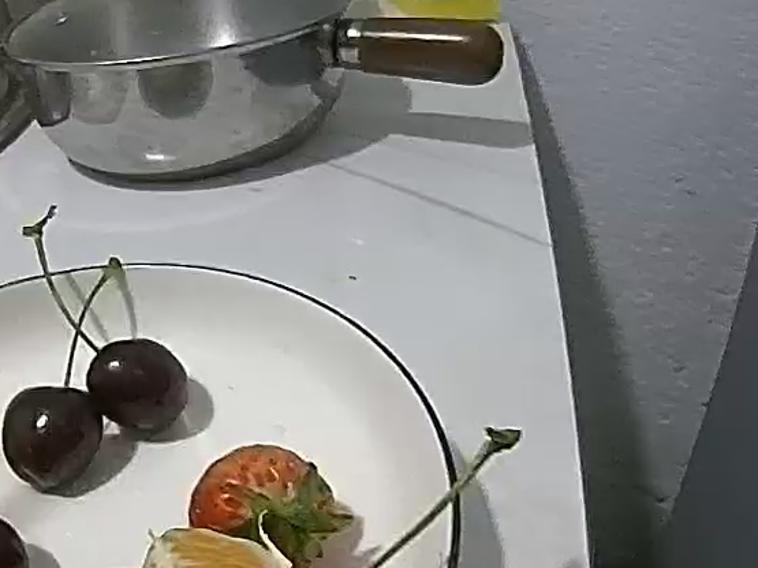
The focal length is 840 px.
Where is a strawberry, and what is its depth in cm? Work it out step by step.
Location: (261, 489)
Opposite edges: (204, 473), (342, 528)
Span in the image = sqrt((342 - 204)**2 + (528 - 473)**2) = 149 px
Actual span ~ 3.3 cm
Distance = focal length * actual span / span in the image = 840 * 3.3 / 149 = 18.6 cm
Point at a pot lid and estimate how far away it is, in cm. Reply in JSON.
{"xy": [223, 2], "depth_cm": 36.9}
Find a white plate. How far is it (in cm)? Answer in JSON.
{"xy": [284, 366], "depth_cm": 24.0}
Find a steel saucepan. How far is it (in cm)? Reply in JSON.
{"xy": [193, 70], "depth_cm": 32.1}
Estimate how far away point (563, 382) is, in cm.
25.3
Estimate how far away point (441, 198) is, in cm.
34.6
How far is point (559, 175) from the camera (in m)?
0.679
